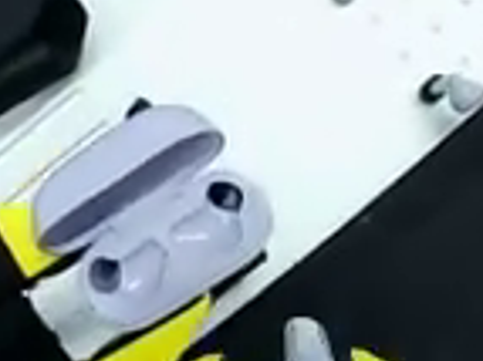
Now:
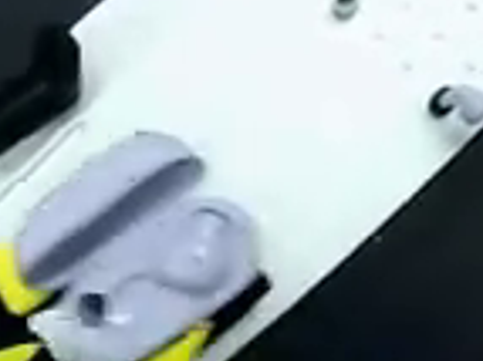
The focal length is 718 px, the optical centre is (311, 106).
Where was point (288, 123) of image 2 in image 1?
[284, 100]
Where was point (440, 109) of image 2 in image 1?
[431, 96]
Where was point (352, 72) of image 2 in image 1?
[350, 54]
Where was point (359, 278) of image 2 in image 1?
[344, 254]
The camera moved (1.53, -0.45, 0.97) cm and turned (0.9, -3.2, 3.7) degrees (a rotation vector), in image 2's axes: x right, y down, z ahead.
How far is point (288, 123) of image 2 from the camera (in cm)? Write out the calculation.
Same point in image 1: (284, 100)
Lens distortion: small
Without the rotation = (284, 100) rotated by (-0.9, 3.2, -3.7) degrees = (324, 112)
Parallax in x = 324 − 288 = 36 px
Pixels from centre = 324 − 311 = 13 px
Depth = (focal length × move right − pixels from centre × move ahead) ÷ parallax = (718 × 1.53 − 13 × 0.97) ÷ 36 = (1098.54 − 12.61) ÷ 36 = 1085.93 ÷ 36 = 30.2 cm
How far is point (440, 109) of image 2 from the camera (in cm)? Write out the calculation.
Same point in image 1: (431, 96)
Lens distortion: small
Without the rotation = (431, 96) rotated by (-0.9, 3.2, -3.7) degrees = (472, 98)
Parallax in x = 472 − 440 = 32 px
Pixels from centre = 472 − 311 = 161 px
Depth = (focal length × move right − pixels from centre × move ahead) ÷ parallax = (718 × 1.53 − 161 × 0.97) ÷ 32 = (1098.54 − 156.17) ÷ 32 = 942.37 ÷ 32 = 29.4 cm
